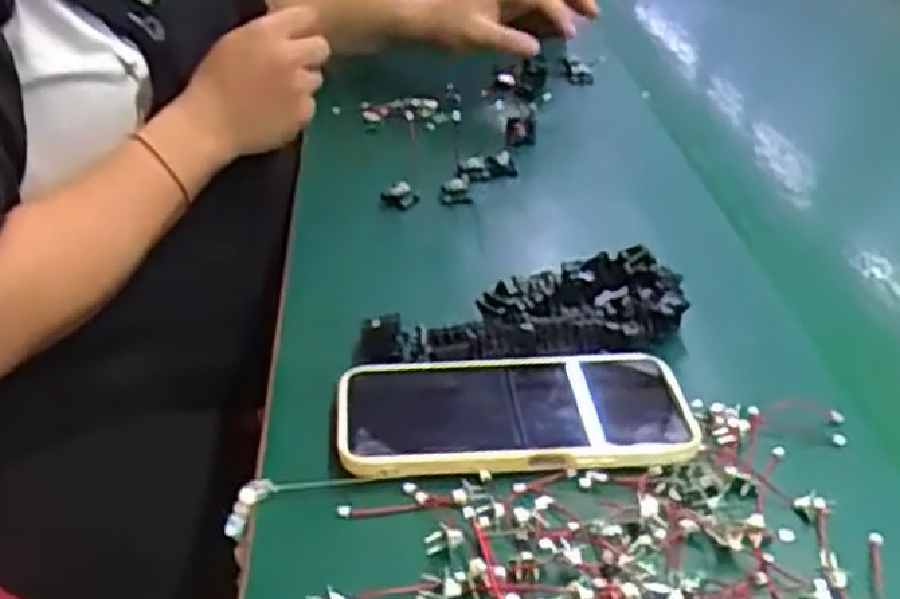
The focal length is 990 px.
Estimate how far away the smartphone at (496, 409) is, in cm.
48.6
